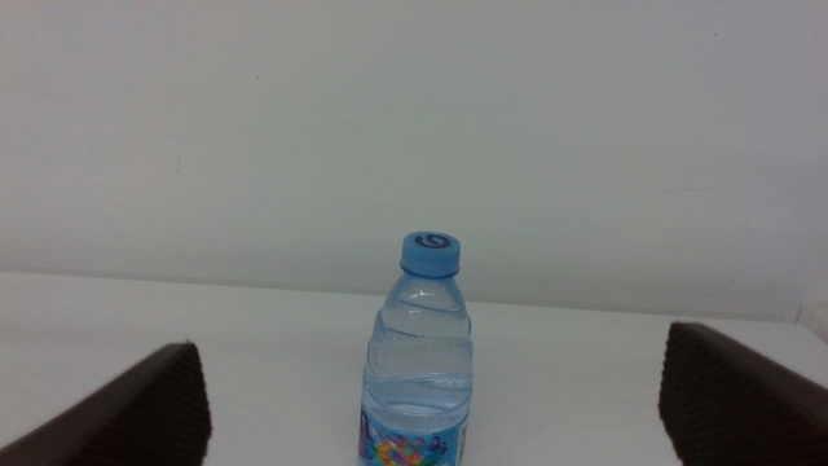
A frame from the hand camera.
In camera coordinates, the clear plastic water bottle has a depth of 35 cm.
